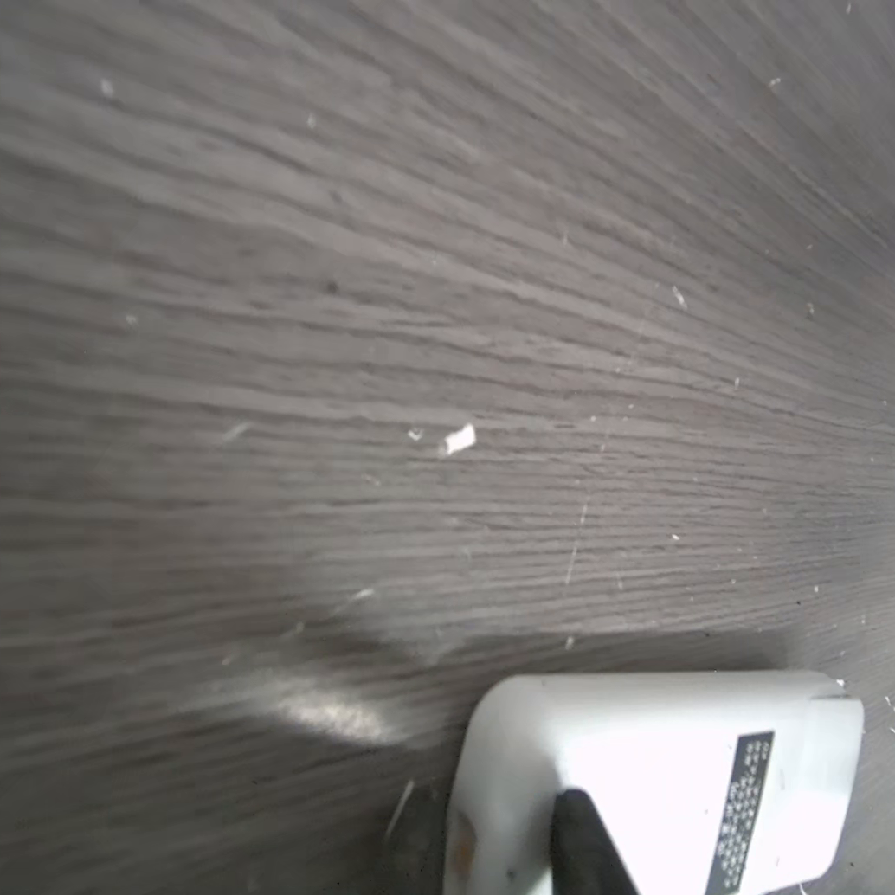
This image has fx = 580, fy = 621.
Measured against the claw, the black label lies right.
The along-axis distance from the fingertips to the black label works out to 1 inch.
